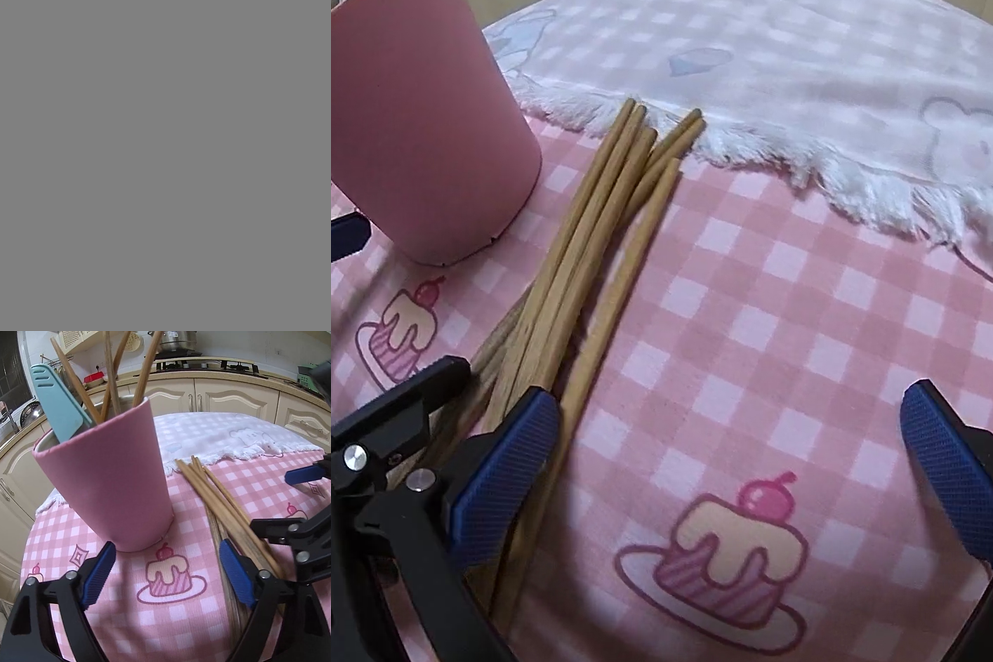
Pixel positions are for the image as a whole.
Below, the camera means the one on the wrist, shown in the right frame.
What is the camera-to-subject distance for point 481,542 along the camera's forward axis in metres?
0.08

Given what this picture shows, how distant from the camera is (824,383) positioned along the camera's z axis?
118 millimetres

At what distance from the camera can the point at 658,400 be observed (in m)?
0.13

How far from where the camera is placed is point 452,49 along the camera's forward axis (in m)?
0.10

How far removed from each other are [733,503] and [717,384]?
0.114ft

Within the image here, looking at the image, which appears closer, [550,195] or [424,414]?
[424,414]

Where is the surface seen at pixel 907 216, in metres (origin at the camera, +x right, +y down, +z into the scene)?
(0.081, -0.036, 0.124)

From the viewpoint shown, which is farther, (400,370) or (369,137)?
(400,370)

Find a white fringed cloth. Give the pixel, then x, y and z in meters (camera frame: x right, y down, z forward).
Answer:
(832,65), at (0.076, -0.121, 0.160)

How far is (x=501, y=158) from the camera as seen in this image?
144 millimetres

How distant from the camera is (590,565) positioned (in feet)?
0.37

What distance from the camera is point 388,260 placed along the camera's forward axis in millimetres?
173

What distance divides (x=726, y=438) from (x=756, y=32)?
192 mm

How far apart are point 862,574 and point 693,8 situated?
0.28 meters

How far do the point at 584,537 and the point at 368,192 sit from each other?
128 millimetres

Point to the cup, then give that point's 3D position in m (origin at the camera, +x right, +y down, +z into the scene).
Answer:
[404,142], at (-0.084, -0.054, 0.109)

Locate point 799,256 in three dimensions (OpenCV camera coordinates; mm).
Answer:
(44, -24, 133)

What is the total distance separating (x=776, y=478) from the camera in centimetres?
11.2

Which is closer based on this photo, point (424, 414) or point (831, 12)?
point (424, 414)

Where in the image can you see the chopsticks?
(600,240)
